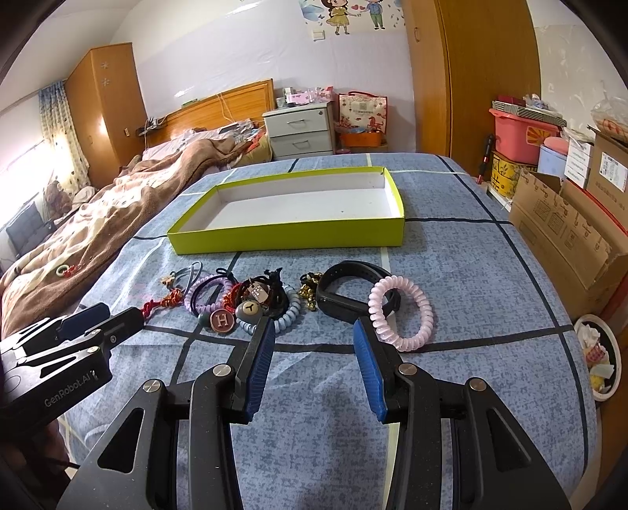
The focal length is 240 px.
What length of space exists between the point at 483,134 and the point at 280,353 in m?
1.209

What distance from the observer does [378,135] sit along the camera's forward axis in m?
1.460

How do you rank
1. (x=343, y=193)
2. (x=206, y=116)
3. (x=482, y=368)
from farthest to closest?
(x=206, y=116) > (x=343, y=193) > (x=482, y=368)

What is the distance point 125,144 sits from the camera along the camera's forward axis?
1.564 meters

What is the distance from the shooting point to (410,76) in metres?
1.247

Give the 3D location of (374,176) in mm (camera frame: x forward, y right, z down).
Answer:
(326, 90, -126)

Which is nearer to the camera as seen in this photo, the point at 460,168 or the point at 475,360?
the point at 475,360

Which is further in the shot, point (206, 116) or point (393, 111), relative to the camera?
point (206, 116)

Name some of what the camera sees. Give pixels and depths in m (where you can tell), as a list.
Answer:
- pink spiral tie [402,312]
- pink bin [518,133]
- bowl [601,357]
- black band [349,290]
- empty lime-green box [287,235]: 0.237 m

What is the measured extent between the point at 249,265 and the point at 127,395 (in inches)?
6.79

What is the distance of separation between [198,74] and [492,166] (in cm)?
227.6

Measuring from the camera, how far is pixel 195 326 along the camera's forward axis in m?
0.185

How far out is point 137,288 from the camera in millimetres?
238

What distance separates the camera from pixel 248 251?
25.9 centimetres

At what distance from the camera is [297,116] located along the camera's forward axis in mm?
1221

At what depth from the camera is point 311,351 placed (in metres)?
0.155

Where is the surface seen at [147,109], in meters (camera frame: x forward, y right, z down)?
(1.667, -1.692, -1.583)

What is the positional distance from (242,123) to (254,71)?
503 millimetres
